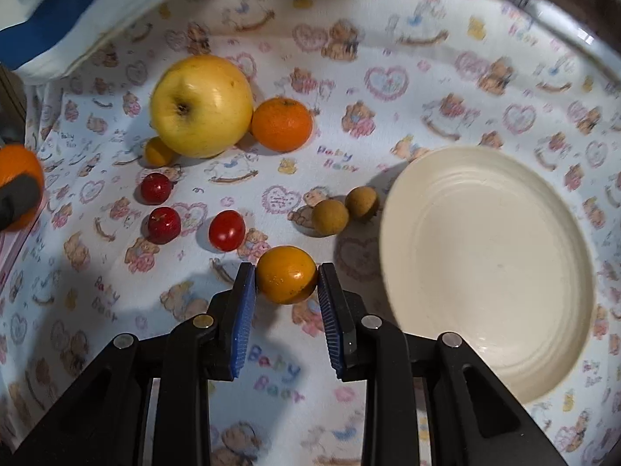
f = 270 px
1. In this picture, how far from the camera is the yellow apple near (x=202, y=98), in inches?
It's roughly 6.8 in from the lens.
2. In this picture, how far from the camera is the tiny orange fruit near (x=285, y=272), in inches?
It's roughly 4.4 in from the lens.
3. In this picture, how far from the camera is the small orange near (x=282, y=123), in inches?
It's roughly 8.0 in from the lens.
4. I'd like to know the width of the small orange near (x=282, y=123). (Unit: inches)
I'd say 1.9 in.
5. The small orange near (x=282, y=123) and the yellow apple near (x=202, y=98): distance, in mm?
roughly 65 mm
